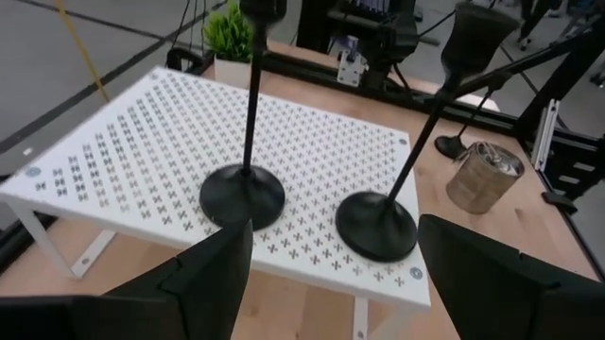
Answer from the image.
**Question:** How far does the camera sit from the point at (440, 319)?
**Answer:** In this image, the depth of the point at (440, 319) is roughly 0.36 m.

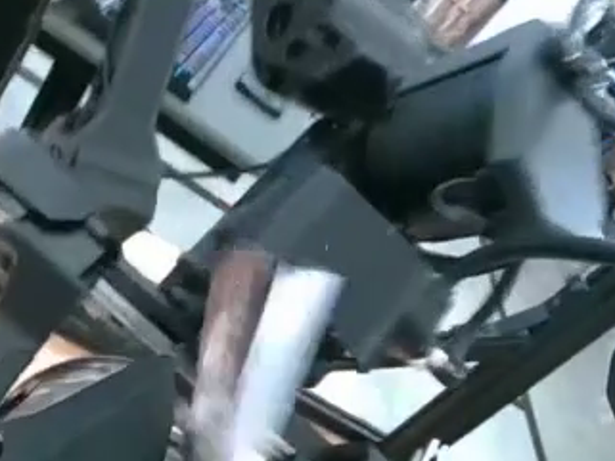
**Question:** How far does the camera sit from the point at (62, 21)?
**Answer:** In this image, the depth of the point at (62, 21) is roughly 0.77 m.

